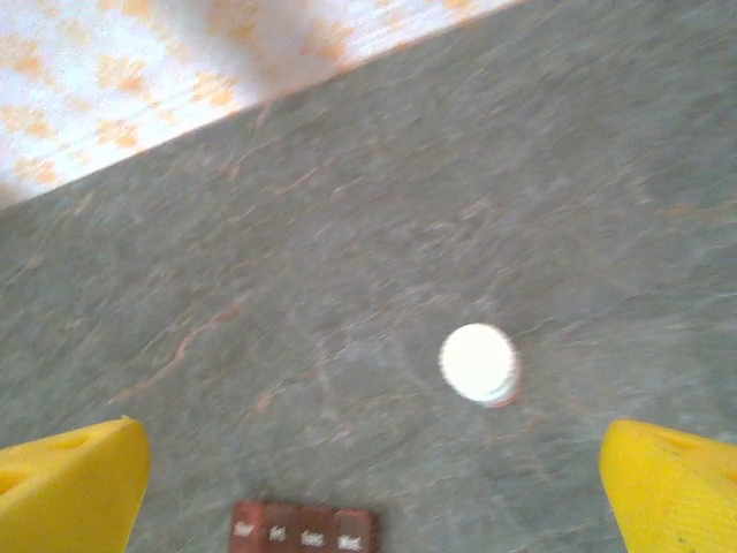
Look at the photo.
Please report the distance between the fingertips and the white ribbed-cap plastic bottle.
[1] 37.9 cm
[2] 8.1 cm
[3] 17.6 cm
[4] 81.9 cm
[3] 17.6 cm

